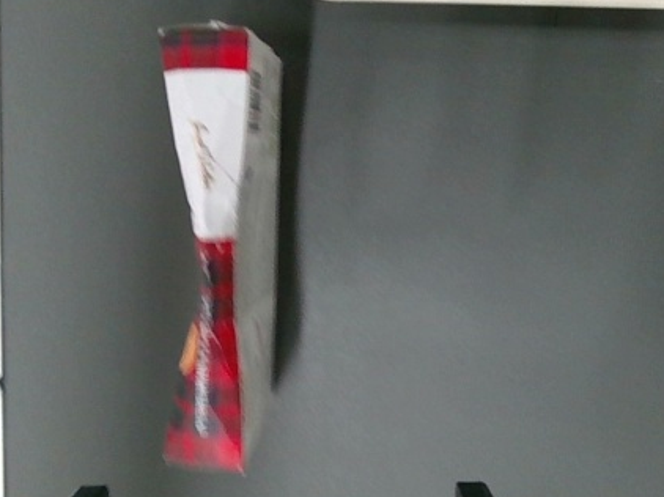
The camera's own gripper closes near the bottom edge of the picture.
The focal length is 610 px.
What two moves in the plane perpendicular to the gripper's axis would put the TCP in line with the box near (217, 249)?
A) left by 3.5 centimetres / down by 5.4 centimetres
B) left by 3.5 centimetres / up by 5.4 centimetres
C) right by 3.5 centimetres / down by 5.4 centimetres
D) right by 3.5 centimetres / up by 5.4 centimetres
B

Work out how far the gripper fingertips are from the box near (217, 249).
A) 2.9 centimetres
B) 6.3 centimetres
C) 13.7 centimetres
C

